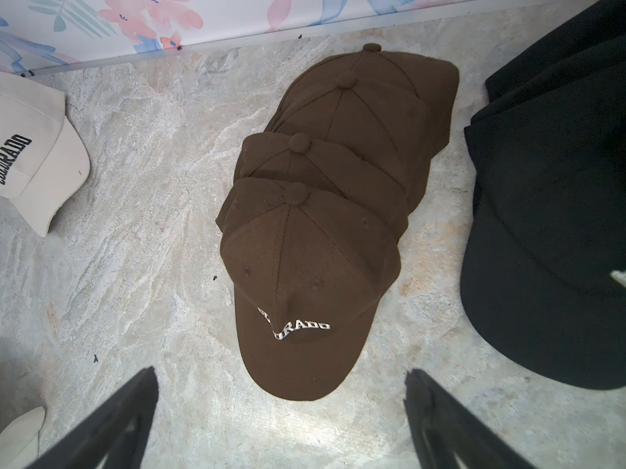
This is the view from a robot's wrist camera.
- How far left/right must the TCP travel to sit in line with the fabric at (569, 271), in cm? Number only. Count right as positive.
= +23.1
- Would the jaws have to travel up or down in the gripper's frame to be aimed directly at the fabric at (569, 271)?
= down
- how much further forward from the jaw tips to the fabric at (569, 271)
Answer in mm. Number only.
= 119
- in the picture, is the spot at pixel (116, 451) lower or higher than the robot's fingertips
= lower
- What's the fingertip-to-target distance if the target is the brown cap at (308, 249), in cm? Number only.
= 9.8
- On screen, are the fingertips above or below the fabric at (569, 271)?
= below
